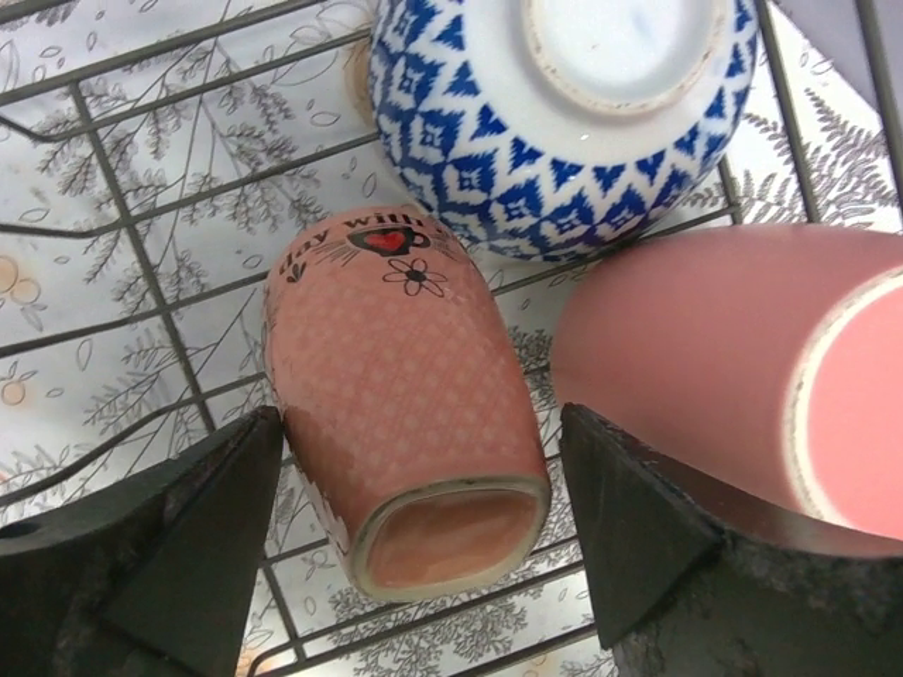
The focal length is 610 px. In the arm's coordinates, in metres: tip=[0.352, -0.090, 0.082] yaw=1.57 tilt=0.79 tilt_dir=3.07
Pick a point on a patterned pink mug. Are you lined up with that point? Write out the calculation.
Patterned pink mug: pixel (404, 381)
Spot straight below the gripper: (420, 420)
Error right in the image ≈ -0.004 m
Error up in the image ≈ 0.013 m
Image right, in the arm's axes = (cos(yaw), sin(yaw)) = (cos(1.57), sin(1.57)) = (0.001, 1.000)
Image up, in the arm's axes = (-sin(yaw), cos(yaw)) = (-1.000, 0.001)
Move = error right × image right + error up × image up = -0.004 × (0.001, 1.000) + 0.013 × (-1.000, 0.001) = (-0.013, -0.004) m
Target = tip + move = (0.352, -0.090) + (-0.013, -0.004) = (0.339, -0.094) m
Length of the move = √((-0.013)² + (-0.004)²) = 0.014 m
Lined up (within 0.02 m)? 0.014 < 0.02, so yes
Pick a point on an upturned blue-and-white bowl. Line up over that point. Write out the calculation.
Upturned blue-and-white bowl: pixel (555, 113)
Spot straight below the gripper: (420, 420)
Error right in the image ≈ 0.034 m
Error up in the image ≈ 0.074 m
Image right, in the arm's axes = (cos(yaw), sin(yaw)) = (cos(1.57), sin(1.57)) = (0.001, 1.000)
Image up, in the arm's axes = (-sin(yaw), cos(yaw)) = (-1.000, 0.001)
Move = error right × image right + error up × image up = 0.034 × (0.001, 1.000) + 0.074 × (-1.000, 0.001) = (-0.074, 0.034) m
Target = tip + move = (0.352, -0.090) + (-0.074, 0.034) = (0.278, -0.056) m
Length of the move = √((-0.074)² + 0.034²) = 0.081 m
Lined up already (within 0.02 m)? 0.081 ≥ 0.02, so no
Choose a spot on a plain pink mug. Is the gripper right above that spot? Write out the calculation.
Plain pink mug: pixel (793, 381)
Spot straight below the gripper: (420, 420)
Error right in the image ≈ 0.062 m
Error up in the image ≈ 0.015 m
Image right, in the arm's axes = (cos(yaw), sin(yaw)) = (cos(1.57), sin(1.57)) = (0.001, 1.000)
Image up, in the arm's axes = (-sin(yaw), cos(yaw)) = (-1.000, 0.001)
Move = error right × image right + error up × image up = 0.062 × (0.001, 1.000) + 0.015 × (-1.000, 0.001) = (-0.015, 0.062) m
Target = tip + move = (0.352, -0.090) + (-0.015, 0.062) = (0.337, -0.028) m
Length of the move = √((-0.015)² + 0.062²) = 0.064 m
Lined up (within 0.02 m)? 0.064 ≥ 0.02, so no
